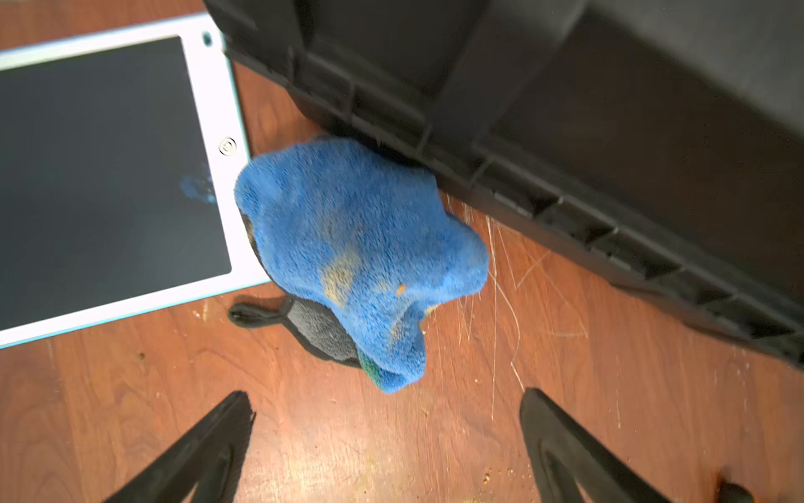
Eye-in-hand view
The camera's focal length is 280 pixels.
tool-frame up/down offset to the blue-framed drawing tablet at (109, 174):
1.7 inches up
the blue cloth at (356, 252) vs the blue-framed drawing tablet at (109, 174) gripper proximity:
the blue cloth
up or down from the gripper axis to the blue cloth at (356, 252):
up
